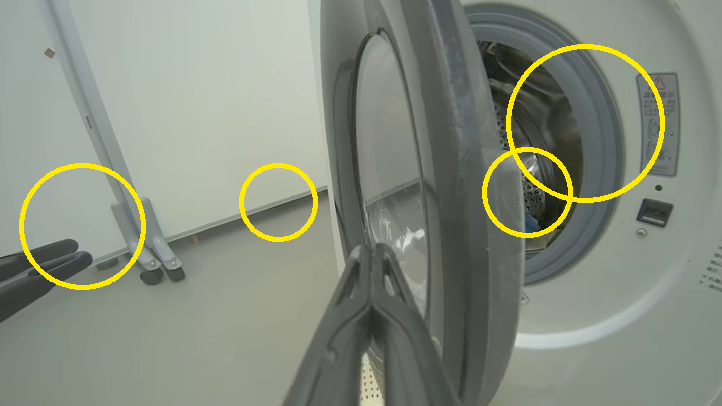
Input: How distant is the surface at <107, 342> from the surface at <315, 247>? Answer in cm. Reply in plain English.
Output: 62.4 cm or so.
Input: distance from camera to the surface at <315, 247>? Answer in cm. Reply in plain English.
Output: Approximately 118.6 cm.
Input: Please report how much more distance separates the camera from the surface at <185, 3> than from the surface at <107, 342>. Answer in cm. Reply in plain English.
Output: It's 18.0 cm farther away.
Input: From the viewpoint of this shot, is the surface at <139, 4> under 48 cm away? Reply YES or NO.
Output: NO
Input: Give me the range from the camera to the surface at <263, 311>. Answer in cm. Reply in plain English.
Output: I'd estimate 89.4 cm.
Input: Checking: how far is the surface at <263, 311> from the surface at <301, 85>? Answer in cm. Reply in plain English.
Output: They're about 82.9 cm apart.
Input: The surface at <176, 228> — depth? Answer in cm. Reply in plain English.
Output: That's 122.7 cm.
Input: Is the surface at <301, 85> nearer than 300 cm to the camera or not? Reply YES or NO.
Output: YES
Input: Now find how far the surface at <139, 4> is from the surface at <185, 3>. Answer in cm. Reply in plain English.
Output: About 12.0 cm.
